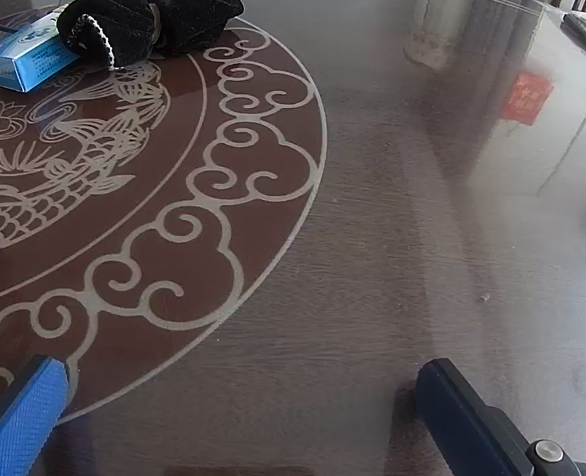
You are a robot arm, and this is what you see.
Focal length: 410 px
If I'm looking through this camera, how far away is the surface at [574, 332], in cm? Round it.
Approximately 13 cm.
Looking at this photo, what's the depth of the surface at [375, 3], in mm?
Approximately 300 mm.
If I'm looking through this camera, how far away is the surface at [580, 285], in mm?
Approximately 149 mm.
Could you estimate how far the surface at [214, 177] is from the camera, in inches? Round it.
Approximately 6 in.
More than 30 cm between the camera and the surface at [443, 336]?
No.
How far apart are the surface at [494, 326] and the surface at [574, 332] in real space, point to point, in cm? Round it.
Approximately 4 cm.
